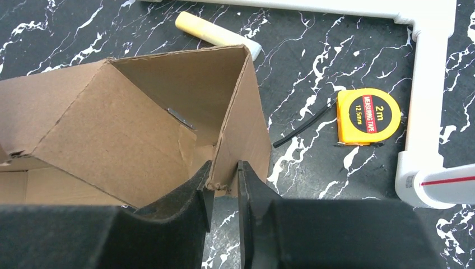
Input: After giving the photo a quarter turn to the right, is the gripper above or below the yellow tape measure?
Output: above
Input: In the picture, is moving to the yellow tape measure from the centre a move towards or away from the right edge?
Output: towards
